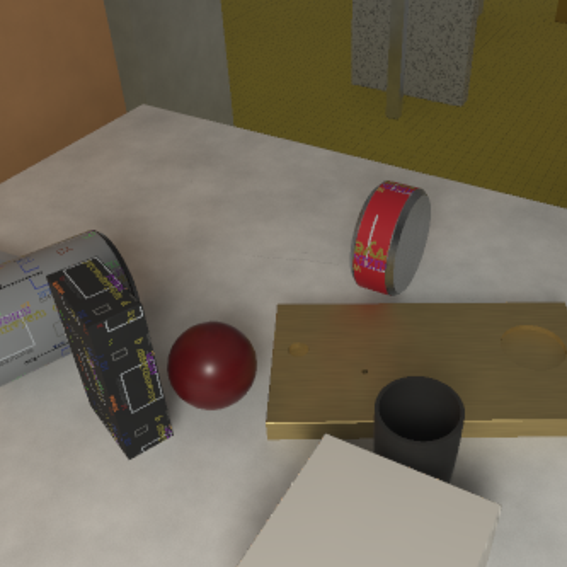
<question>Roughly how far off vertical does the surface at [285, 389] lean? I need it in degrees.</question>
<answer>90°</answer>
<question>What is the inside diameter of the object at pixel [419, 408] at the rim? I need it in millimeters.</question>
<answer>44 mm</answer>
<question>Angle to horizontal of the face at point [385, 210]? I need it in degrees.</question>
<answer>27°</answer>
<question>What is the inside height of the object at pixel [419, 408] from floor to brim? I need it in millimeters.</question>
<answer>54 mm</answer>
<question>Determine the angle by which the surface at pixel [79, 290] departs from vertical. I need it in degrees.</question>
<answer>90°</answer>
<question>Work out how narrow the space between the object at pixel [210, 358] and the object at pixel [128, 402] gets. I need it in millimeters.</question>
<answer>11 mm</answer>
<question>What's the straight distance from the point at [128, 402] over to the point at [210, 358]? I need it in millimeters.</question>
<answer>53 mm</answer>
